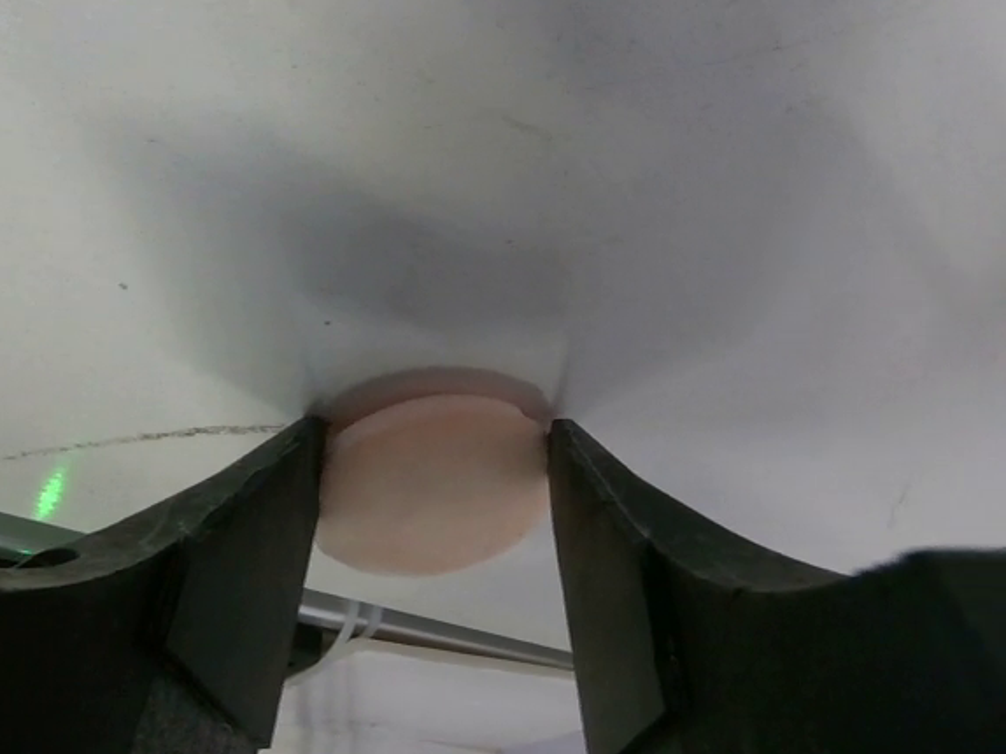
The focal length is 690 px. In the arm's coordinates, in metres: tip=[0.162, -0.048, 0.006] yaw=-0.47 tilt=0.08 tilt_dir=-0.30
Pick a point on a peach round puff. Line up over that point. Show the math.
Peach round puff: pixel (430, 509)
Spot straight below the gripper: (433, 432)
Offset right in the image ≈ -0.001 m
Offset up in the image ≈ -0.011 m
Image right, in the arm's axes = (cos(yaw), sin(yaw)) = (cos(-0.47), sin(-0.47)) = (0.892, -0.453)
Image up, in the arm's axes = (-sin(yaw), cos(yaw)) = (0.453, 0.892)
Move = offset right · image right + offset up · image up = -0.001 · (0.892, -0.453) + (-0.011) · (0.453, 0.892) = (-0.006, -0.009) m
Goal = tip + move = (0.162, -0.048) + (-0.006, -0.009) = (0.156, -0.057) m
Length of the move = √((-0.006)² + (-0.009)²) = 0.011 m
Already lined up (within 0.02 m)? 0.011 < 0.02, so yes
